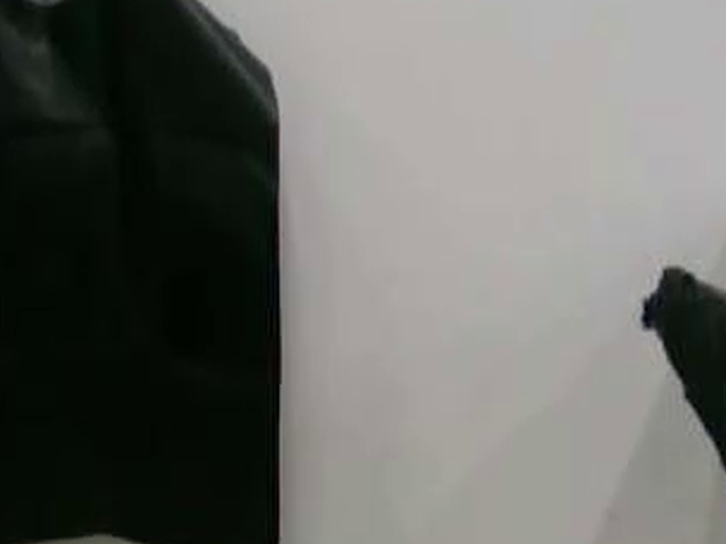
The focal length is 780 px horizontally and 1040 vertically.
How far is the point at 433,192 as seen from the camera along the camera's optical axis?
56.7 cm

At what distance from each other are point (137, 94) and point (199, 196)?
64 mm

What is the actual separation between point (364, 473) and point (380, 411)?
0.04 meters

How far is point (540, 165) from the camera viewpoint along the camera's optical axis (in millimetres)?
575

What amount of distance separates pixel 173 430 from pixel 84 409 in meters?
0.06

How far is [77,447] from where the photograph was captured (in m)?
0.54

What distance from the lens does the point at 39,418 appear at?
1.726 feet

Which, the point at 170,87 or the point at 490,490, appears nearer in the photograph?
the point at 170,87

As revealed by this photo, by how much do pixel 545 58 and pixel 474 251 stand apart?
11.1 cm

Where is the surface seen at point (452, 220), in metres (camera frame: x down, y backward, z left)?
(-0.028, -0.573, -0.061)

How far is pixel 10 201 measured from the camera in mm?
487

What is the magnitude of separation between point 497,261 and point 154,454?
0.886ft

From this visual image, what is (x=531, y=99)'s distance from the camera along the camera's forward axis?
1.849 feet

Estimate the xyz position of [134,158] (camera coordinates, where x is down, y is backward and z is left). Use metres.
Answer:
(-0.056, -0.494, 0.150)

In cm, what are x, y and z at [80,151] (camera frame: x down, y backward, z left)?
(-6.0, -49.0, 18.7)

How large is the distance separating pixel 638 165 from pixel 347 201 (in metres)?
0.21

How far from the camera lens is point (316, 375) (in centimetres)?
58.3

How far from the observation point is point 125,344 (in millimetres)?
520

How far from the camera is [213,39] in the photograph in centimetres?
48.1
